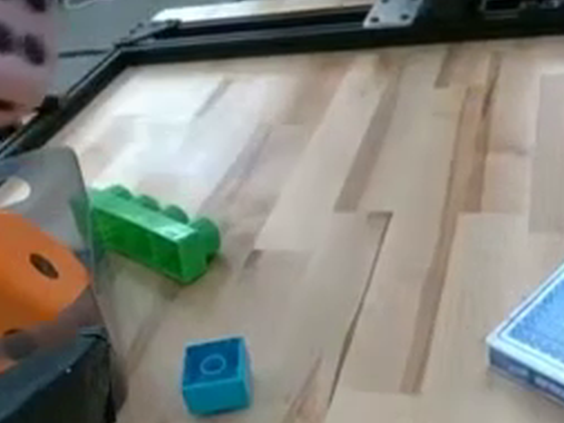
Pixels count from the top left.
Relative to the camera, point (489, 161) sits at a depth of 51.2 centimetres.
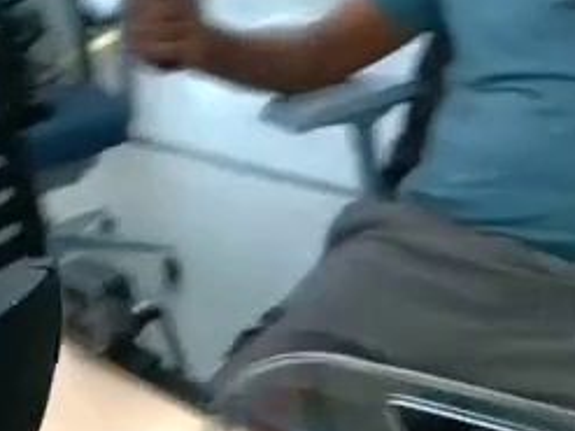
Relative to the camera, point (524, 64) sits at a depth of 77.6 centimetres.
